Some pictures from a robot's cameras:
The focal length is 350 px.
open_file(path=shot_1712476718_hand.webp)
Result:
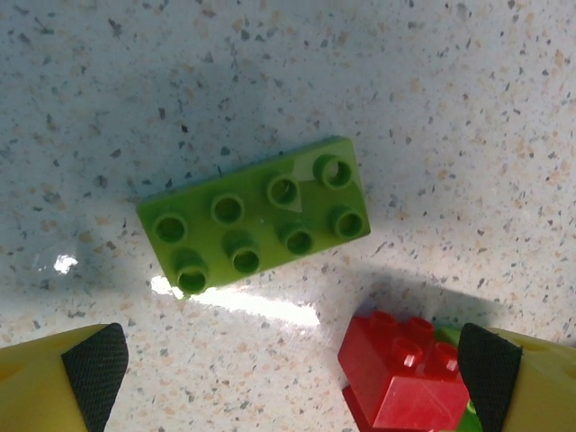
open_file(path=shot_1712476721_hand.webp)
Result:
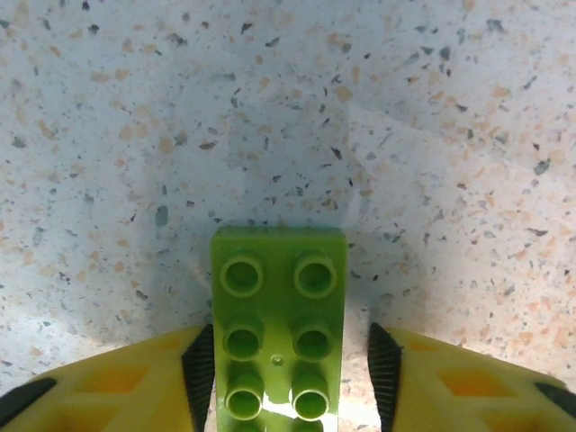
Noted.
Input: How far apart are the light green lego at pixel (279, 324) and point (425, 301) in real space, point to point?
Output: 3.9 centimetres
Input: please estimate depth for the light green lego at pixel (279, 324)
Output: 8.4 centimetres
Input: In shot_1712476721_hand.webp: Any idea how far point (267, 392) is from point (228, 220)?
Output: 4.6 centimetres
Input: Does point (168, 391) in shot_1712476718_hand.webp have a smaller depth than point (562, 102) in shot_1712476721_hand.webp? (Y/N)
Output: N
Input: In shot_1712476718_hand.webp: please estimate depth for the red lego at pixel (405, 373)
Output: 10.4 centimetres
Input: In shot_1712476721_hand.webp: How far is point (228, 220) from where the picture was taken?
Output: 8.8 centimetres
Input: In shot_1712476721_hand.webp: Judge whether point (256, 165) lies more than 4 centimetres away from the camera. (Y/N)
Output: Y
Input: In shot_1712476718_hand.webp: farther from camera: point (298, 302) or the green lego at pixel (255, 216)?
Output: Point (298, 302)
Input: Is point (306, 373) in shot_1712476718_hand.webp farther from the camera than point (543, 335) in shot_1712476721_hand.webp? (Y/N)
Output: Y
